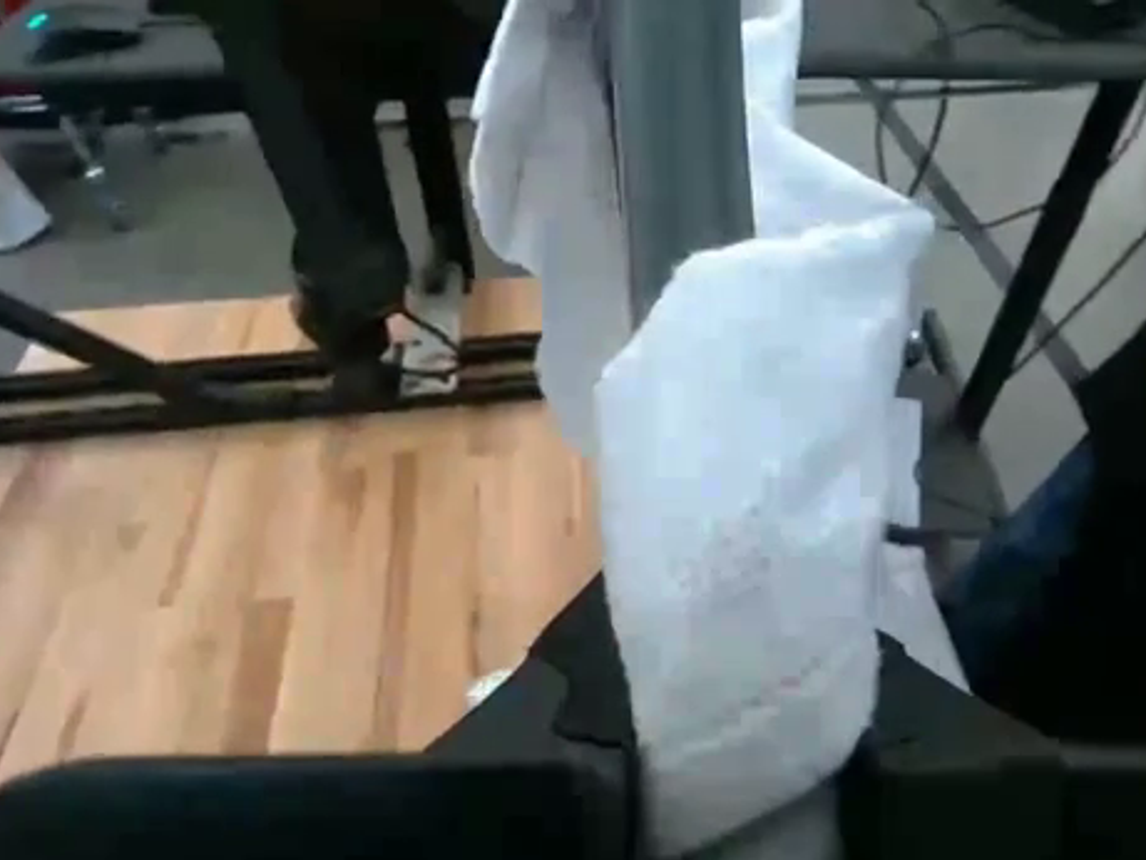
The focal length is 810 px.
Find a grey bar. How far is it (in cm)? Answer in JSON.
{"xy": [674, 50], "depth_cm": 8.1}
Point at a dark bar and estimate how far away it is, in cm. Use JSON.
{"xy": [1109, 110], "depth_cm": 108.3}
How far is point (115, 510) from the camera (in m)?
0.67
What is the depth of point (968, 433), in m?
1.55
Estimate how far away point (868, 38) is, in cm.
71.3
